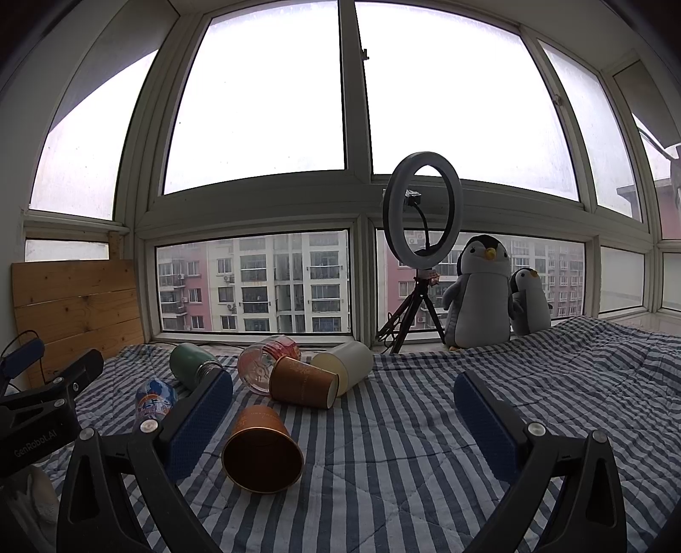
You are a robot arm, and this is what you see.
Query: When you look at this photo, can you tell me which of the two, the orange paper cup located at x=261, y=451 or the cream cylinder located at x=346, y=369, is positioned farther away from the camera that took it? Tell me briefly.
Result: Farther: the cream cylinder
Query: When you look at this photo, can you tell me which of the two, the surface at x=125, y=209 or the blanket located at x=426, y=447, is positioned farther away from the camera that took it? Tell me briefly.
Result: Farther: the surface at x=125, y=209
Query: When you look at this photo, can you tell me which of the two, the surface at x=274, y=404 or the surface at x=328, y=244, is positioned farther away from the camera that took it? Tell me briefly.
Result: Farther: the surface at x=328, y=244
